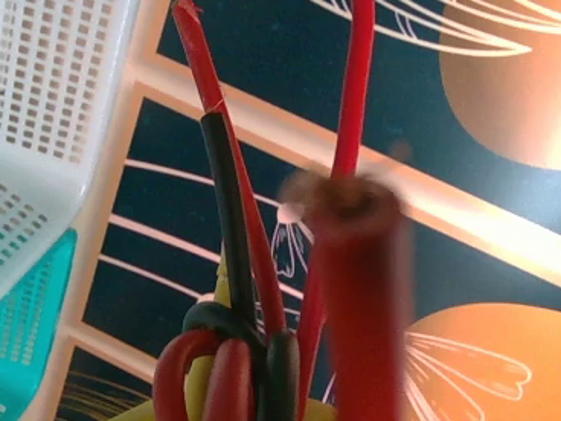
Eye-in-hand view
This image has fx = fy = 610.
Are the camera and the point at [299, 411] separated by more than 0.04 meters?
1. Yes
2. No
1
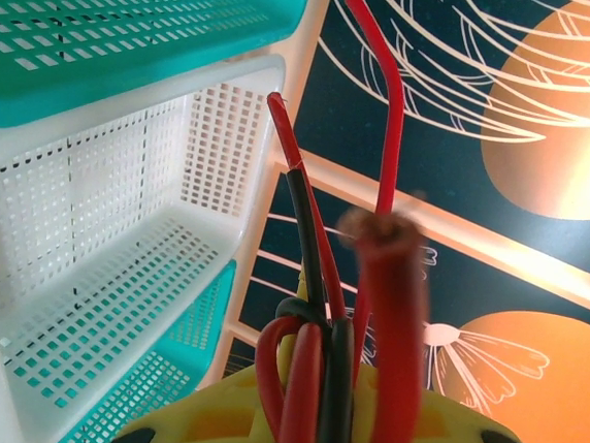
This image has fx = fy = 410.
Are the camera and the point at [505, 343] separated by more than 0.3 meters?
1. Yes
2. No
1
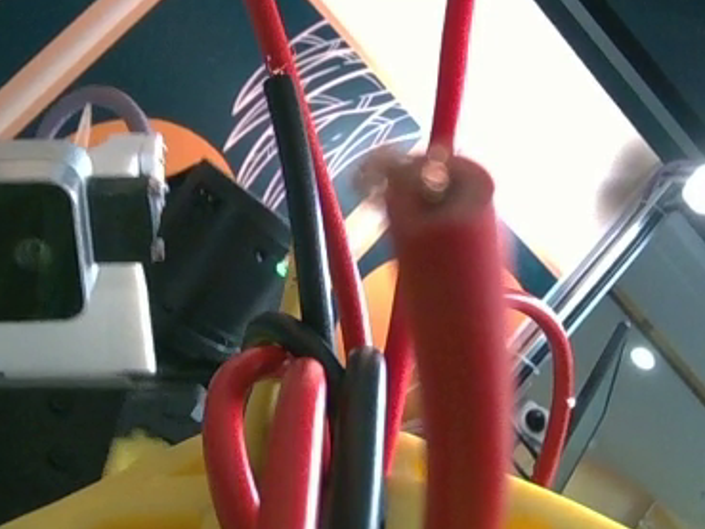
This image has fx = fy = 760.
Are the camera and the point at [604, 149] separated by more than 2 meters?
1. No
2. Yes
1
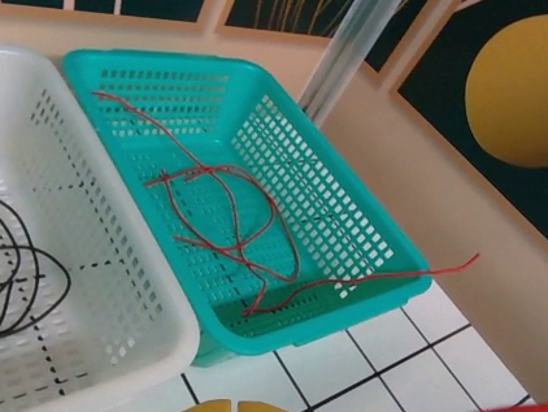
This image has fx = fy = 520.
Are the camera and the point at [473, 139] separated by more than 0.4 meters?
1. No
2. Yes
2
